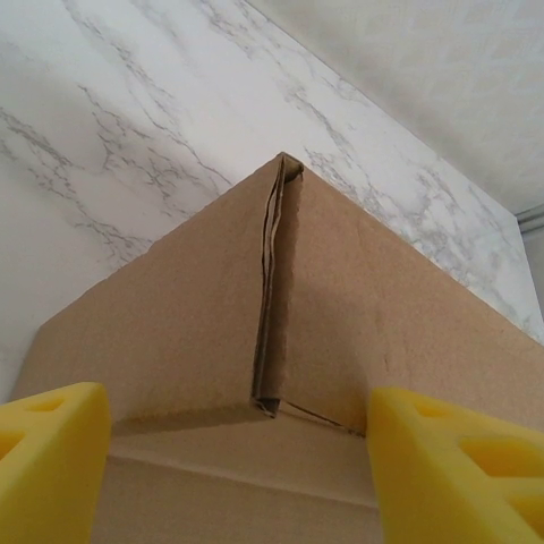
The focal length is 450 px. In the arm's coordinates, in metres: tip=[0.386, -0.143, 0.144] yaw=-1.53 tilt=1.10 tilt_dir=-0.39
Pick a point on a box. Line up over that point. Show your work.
Box: at (326, 295)
Spot straight below the gripper: (238, 408)
Error right in the image ≈ 0.003 m
Error up in the image ≈ 0.020 m
Image right, in the arm's axes = (cos(yaw), sin(yaw)) = (cos(-1.53), sin(-1.53)) = (0.041, -0.999)
Image up, in the arm's axes = (-sin(yaw), cos(yaw)) = (0.999, 0.041)
Move = error right × image right + error up × image up = 0.003 × (0.041, -0.999) + 0.020 × (0.999, 0.041) = (0.020, -0.002) m
Goal = tip + move = (0.386, -0.143) + (0.020, -0.002) = (0.406, -0.145) m
Length of the move = √(0.020² + (-0.002)²) = 0.02010 m
Already lined up (within 0.02 m)? 0.02010 ≥ 0.02, so no
